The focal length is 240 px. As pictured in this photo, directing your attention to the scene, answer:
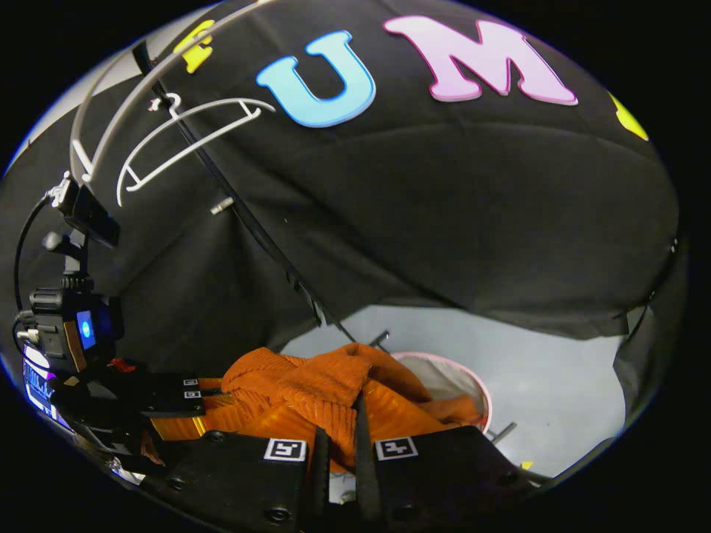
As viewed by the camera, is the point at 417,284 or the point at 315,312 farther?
the point at 315,312

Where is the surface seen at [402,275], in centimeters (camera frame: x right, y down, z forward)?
(17.3, 3.5, 85.2)

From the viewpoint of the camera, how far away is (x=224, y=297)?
89.9cm

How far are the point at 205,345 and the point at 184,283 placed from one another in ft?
1.238

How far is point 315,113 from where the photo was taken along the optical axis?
455 millimetres

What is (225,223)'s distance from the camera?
0.822 metres

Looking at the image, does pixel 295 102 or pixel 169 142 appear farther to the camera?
pixel 169 142

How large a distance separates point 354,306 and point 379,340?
0.257m

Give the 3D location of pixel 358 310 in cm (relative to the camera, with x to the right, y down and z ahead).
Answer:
(2.0, 26.3, 122.6)

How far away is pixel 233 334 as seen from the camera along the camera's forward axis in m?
0.986

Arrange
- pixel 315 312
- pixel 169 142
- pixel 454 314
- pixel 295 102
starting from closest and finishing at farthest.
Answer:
pixel 295 102
pixel 169 142
pixel 454 314
pixel 315 312

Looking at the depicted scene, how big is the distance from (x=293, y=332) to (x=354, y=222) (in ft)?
2.777

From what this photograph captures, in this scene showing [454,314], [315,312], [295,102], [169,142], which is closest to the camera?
[295,102]

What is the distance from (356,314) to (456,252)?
0.733m

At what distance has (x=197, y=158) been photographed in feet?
2.202

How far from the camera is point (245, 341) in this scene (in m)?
1.057

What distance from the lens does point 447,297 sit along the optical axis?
855 mm

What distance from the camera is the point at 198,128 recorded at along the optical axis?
0.589m

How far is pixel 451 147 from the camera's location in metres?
0.413

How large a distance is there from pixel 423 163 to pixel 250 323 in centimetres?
105.1

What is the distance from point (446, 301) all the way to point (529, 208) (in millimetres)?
584

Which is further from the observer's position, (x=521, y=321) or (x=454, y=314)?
(x=454, y=314)

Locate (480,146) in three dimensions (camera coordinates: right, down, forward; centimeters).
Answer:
(26.2, -28.0, 37.8)
